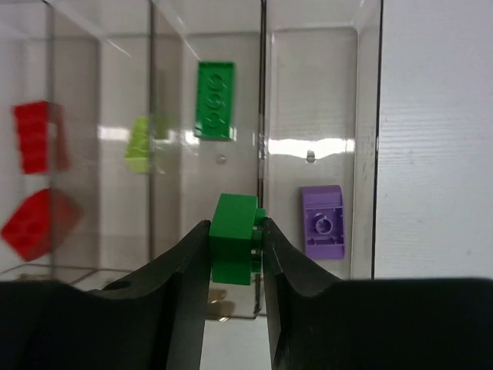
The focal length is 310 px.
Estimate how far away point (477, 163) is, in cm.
24.9
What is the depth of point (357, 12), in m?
0.254
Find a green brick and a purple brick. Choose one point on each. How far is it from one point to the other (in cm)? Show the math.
Green brick: at (216, 75), depth ≈ 25.6 cm
Purple brick: at (322, 200), depth ≈ 24.2 cm
Gap in the image plane ≈ 13.5 cm
Depth gap = 25.6 − 24.2 = 1.4 cm
Distance = √(gap in the image plane² + depth gap²) = √(13.5² + 1.4²) = 13.6 cm
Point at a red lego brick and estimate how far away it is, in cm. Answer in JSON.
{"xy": [26, 231], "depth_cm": 25.6}
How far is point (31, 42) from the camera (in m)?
0.289
